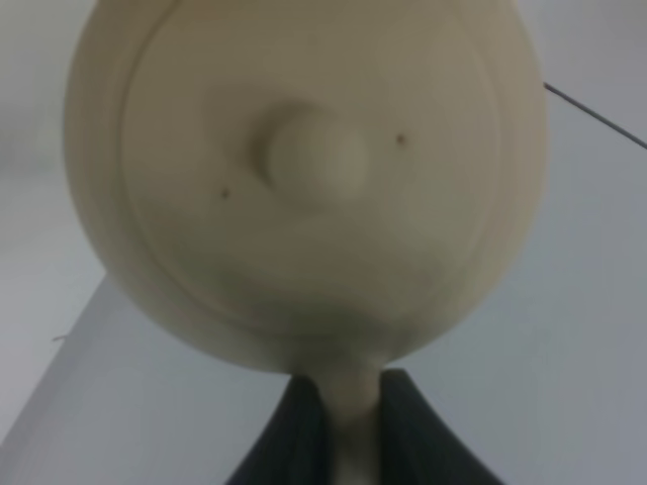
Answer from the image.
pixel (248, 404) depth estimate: 33.0 centimeters
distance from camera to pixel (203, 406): 33.3 centimeters
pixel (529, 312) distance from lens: 31.5 centimeters
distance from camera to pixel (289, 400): 10.3 centimeters
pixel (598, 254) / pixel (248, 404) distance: 19.6 centimeters
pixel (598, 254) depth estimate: 30.4 centimeters
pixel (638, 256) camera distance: 30.1 centimeters
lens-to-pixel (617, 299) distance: 30.6 centimeters
